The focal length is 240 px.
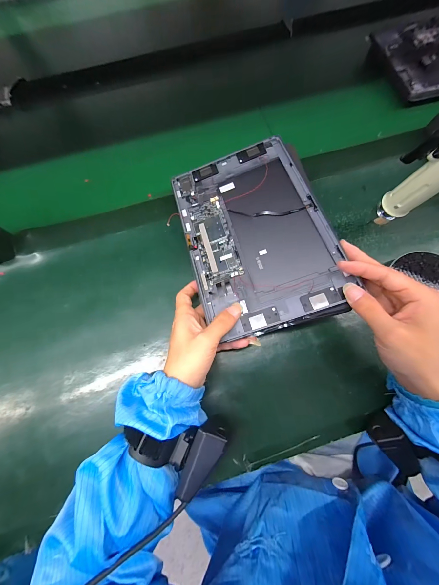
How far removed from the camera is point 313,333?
0.32m

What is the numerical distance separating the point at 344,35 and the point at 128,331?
0.68 m

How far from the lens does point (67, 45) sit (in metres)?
0.60

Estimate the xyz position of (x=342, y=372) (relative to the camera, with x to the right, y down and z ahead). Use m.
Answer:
(0.158, 0.103, 0.306)

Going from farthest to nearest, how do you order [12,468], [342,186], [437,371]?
[342,186]
[12,468]
[437,371]

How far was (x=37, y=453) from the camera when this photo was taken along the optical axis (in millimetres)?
284

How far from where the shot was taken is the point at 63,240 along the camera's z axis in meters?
0.35

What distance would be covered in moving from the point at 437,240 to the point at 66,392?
0.56 meters

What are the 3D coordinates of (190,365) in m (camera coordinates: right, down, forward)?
(-0.028, 0.070, 0.227)

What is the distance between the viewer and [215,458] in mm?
224

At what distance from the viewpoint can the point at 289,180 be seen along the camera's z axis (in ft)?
1.01

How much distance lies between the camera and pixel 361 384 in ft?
0.98

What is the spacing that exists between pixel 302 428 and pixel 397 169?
0.40 metres

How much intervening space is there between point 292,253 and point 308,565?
307mm

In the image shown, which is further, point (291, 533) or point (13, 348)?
point (13, 348)

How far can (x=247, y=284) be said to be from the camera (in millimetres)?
278

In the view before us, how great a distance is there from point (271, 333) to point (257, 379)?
0.06 m

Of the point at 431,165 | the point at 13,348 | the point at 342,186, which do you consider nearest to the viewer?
the point at 431,165

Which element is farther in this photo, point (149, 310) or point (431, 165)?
point (149, 310)

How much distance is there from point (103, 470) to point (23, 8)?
952 millimetres

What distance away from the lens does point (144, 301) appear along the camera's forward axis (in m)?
0.33

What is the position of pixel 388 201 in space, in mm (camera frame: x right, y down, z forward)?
(206, -111, 289)
